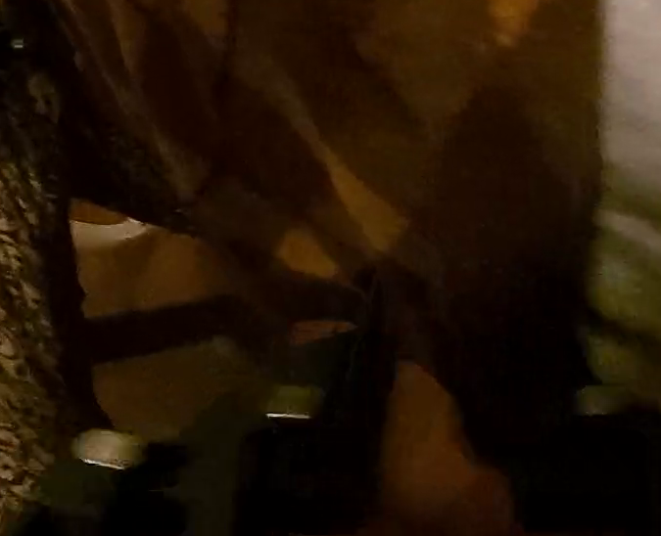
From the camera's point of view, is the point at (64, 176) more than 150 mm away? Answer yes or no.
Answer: Yes
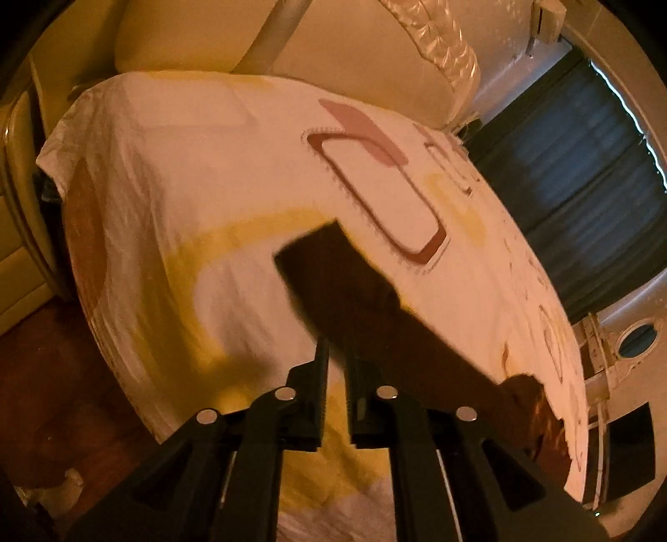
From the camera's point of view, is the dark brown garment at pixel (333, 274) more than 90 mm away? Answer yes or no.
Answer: Yes
